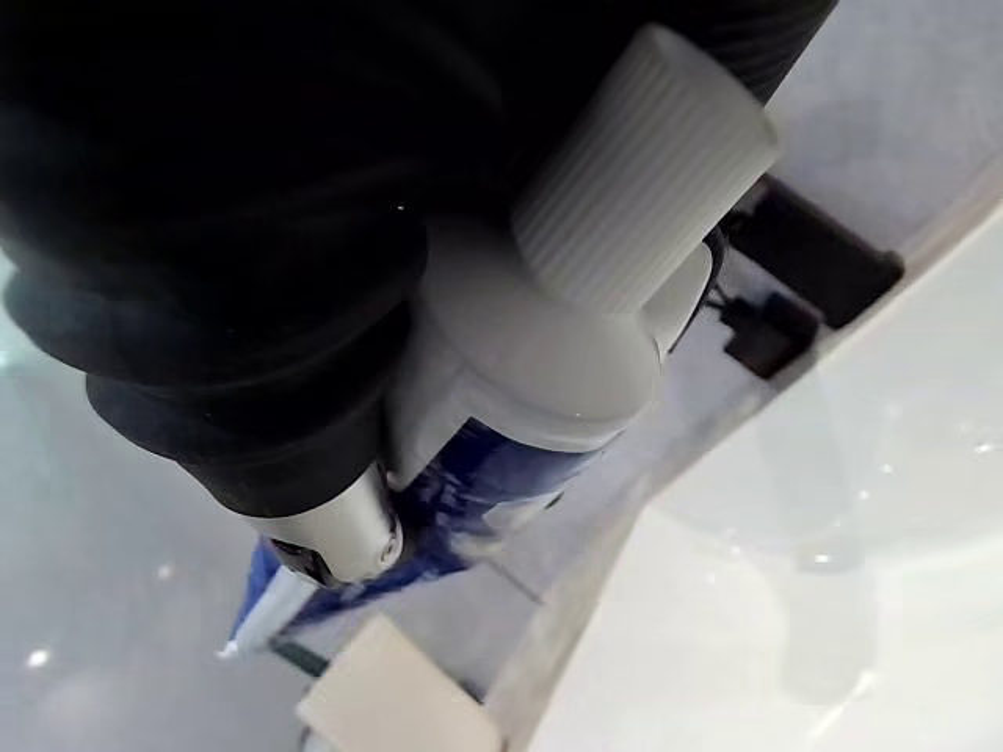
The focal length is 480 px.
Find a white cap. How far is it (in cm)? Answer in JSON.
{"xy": [666, 148], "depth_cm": 5.4}
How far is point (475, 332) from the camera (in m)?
0.071
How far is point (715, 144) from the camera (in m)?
0.054
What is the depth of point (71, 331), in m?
0.055
